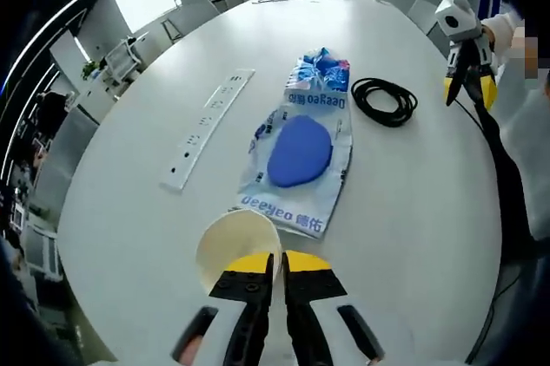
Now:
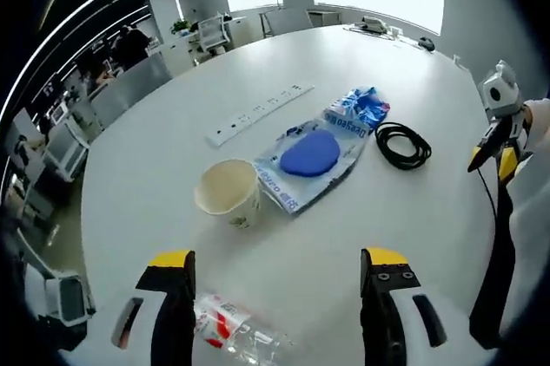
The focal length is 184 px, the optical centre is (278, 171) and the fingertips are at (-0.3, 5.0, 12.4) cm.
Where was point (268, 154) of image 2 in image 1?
[250, 176]
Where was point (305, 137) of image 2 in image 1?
[281, 132]
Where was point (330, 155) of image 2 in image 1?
[322, 143]
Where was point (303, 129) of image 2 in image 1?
[273, 124]
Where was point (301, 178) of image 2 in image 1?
[304, 185]
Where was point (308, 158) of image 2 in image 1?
[299, 158]
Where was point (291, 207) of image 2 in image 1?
[317, 229]
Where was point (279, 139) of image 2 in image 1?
[251, 149]
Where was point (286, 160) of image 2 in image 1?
[275, 172]
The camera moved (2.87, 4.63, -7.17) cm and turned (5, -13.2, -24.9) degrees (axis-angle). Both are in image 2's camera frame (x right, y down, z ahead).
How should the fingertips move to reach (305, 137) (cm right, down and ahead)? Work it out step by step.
Same point in image 1: (281, 132)
Lens distortion: small
With the camera's turn undone = (281, 132) rotated by (-5, 13.2, 24.9) degrees = (336, 161)
Disparity in x = 336 - 305 = 31 px
Pixels from centre = 336 - 278 = 58 px
Depth = (focal length * move right - pixels from centre * move ahead) / disparity = (184 * 2.87 - 58 * (-7.17)) / 31 = (528.08 - (-415.86)) / 31 = 943.94 / 31 = 30.4 cm
Right of the camera = (x - centre x) * depth / focal length = (305 - 278) * 30.4 / 184 = 4.5 cm
Down from the camera = (y - centre y) * depth / focal length = (137 - 171) * 30.4 / 184 = -5.6 cm
Offset = (right, down, depth) - fingertips = (4.5, -5.6, 30.4) - (-0.3, 5.0, 12.4) = (4.8, -10.6, 18.0) cm
Between the fingers? no
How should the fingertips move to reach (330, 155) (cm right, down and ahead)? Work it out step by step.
Same point in image 1: (322, 143)
Lens distortion: small
With the camera's turn undone = (322, 143) rotated by (-5, 13.2, 24.9) degrees = (374, 190)
Disparity in x = 374 - 330 = 44 px
Pixels from centre = 374 - 278 = 96 px
Depth = (focal length * move right - pixels from centre * move ahead) / disparity = (184 * 2.87 - 96 * (-7.17)) / 44 = (528.08 - (-688.32)) / 44 = 1216.4 / 44 = 27.6 cm
Right of the camera ~ 8.1 cm
Down from the camera ~ -2.4 cm
Offset = (right, down, depth) - fingertips = (8.1, -2.4, 27.6) - (-0.3, 5.0, 12.4) = (8.4, -7.4, 15.2) cm
Between the fingers? no
